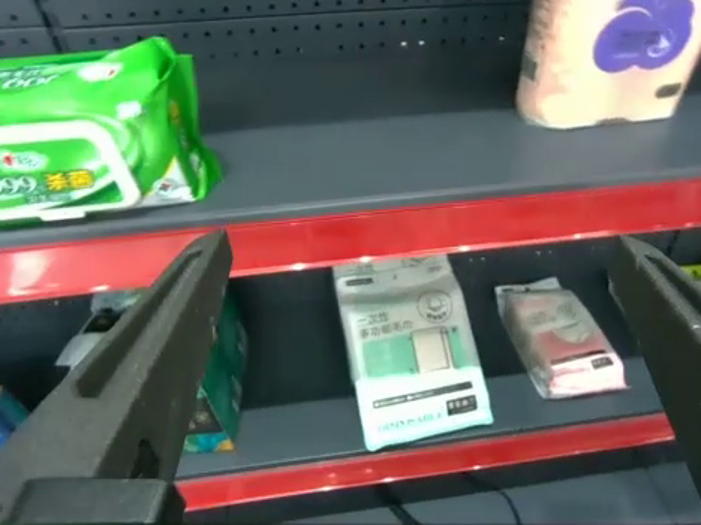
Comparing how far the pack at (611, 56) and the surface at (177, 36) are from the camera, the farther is the surface at (177, 36).
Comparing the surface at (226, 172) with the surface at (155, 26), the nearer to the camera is the surface at (226, 172).
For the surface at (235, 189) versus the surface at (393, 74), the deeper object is the surface at (393, 74).
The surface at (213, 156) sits 418 millimetres from the camera.
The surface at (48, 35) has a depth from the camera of 586 millimetres.
